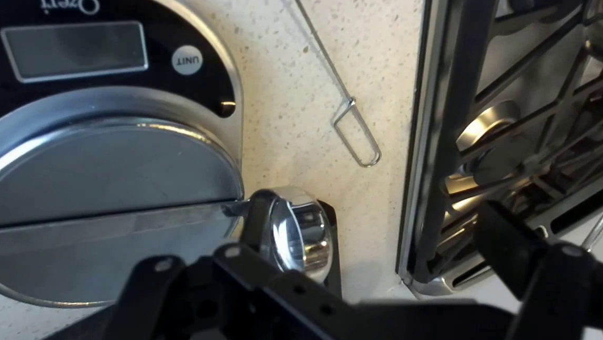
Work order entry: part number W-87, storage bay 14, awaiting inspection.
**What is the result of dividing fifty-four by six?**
Fifty-four divided by six equals nine.

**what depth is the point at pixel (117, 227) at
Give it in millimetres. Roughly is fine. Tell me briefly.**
Roughly 208 millimeters from the viewpoint.

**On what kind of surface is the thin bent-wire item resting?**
It is resting on a pale, speckled countertop.

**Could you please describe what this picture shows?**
The picture shows a speckled countertop seen from above, with a digital scale, a shiny metallic object and a thin wire item on it, beside a stove with dark grates, while black gripper parts appear along the lower edge.

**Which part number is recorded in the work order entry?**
The recorded part number is W-87.

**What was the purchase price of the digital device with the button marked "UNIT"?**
The photo cannot tell.

